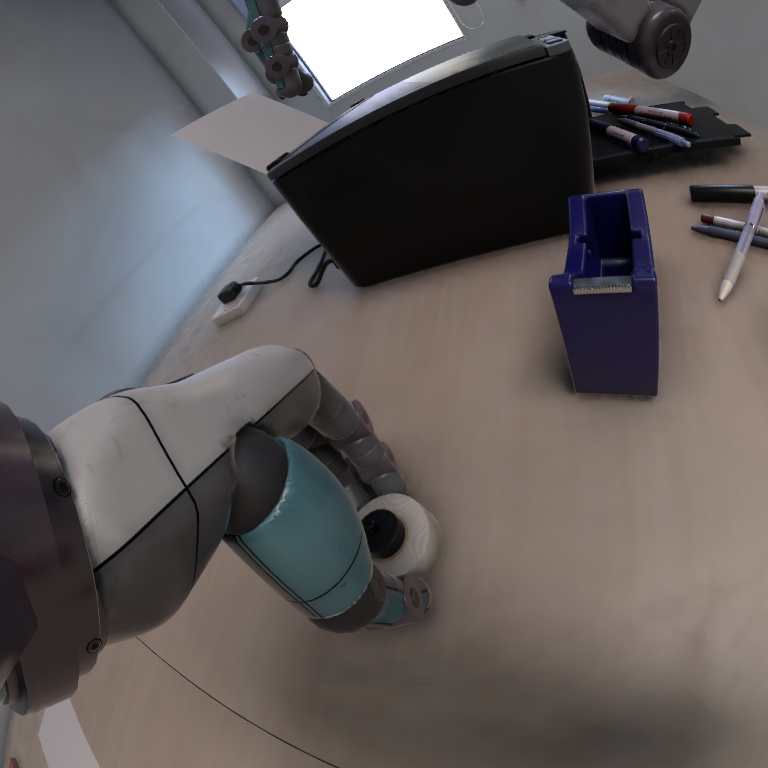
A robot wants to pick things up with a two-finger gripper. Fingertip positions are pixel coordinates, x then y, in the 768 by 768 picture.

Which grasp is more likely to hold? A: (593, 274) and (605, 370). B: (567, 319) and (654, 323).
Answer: A

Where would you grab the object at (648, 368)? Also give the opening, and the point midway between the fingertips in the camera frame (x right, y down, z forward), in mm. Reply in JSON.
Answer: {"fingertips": [[528, 333], [693, 327]], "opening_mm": 86, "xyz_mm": [108, -26, 163]}

